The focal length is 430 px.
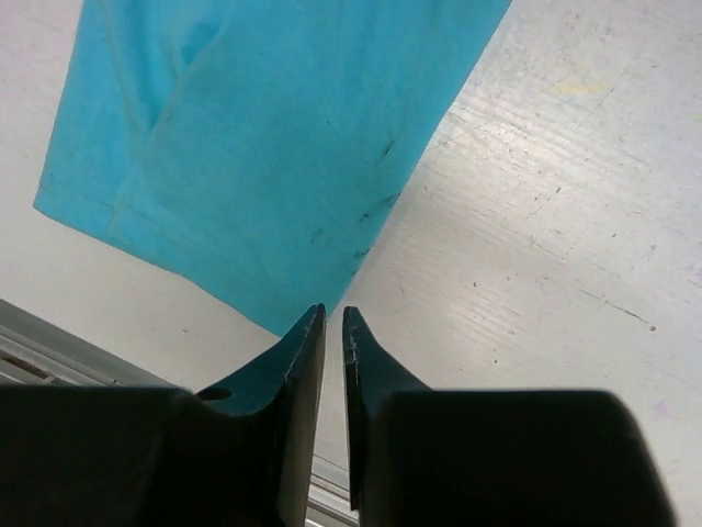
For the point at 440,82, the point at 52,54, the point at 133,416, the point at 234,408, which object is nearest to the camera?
the point at 133,416

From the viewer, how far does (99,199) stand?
21.6 centimetres

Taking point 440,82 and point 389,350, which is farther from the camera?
point 389,350

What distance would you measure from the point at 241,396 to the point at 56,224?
218mm

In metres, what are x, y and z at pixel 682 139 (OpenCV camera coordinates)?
(0.145, -0.057, 0.186)

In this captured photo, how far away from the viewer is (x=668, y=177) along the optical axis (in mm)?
190

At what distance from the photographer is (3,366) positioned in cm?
27.0

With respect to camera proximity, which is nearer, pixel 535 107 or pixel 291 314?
pixel 535 107

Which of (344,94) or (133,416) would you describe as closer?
(133,416)

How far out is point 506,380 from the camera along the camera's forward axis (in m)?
0.225

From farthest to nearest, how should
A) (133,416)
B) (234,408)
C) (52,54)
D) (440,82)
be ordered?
(52,54) > (440,82) > (234,408) > (133,416)

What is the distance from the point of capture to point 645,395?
218mm

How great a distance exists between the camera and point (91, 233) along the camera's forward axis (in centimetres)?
21.8

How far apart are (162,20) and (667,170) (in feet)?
0.775

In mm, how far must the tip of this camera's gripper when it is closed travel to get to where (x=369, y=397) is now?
75

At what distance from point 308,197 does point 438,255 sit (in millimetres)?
69

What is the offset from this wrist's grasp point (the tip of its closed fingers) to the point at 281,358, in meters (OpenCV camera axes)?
(-0.010, 0.004, -0.051)

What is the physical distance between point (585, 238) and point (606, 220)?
0.012m

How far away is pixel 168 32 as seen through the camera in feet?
0.630

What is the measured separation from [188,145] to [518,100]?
0.151 meters

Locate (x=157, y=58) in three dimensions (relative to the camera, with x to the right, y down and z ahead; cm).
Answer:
(-9.0, -9.8, 19.7)

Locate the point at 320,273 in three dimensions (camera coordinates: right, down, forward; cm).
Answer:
(-1.5, 0.2, 21.6)

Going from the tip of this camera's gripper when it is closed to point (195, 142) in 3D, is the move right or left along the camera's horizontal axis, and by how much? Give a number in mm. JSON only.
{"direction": "left", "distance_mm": 65}

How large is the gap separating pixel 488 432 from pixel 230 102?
19.1 centimetres

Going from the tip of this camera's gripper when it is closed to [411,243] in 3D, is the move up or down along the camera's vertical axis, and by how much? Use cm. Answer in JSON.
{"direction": "up", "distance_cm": 3.0}

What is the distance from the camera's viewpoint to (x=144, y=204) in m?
0.210

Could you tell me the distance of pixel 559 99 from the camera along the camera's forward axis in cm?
18.7
